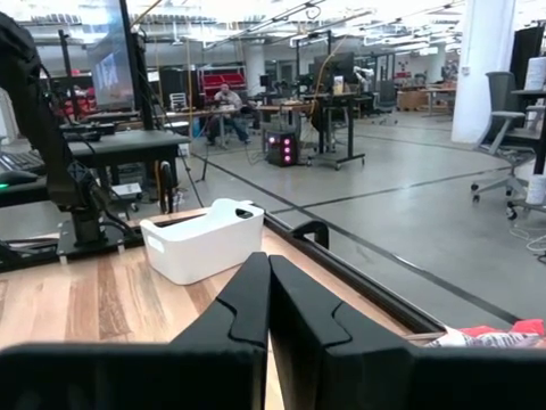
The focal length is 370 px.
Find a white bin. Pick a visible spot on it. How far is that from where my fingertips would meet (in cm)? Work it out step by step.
Where the fingertips would meet: at (270, 270), depth ≈ 10.9 cm
White bin: at (195, 248), depth ≈ 57.3 cm
Forward = object depth − fingertip depth = 57.3 − 10.9 = 46.4 cm
Right of the fingertips ≈ -7.3 cm
Down from the fingertips ≈ 4.5 cm
Total distance = √(forward² + right² + down²) = √(46.4² + (-7.3)² + 4.5²) = 47.2 cm
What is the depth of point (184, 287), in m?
0.587
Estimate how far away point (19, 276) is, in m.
0.658
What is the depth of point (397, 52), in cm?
574.0
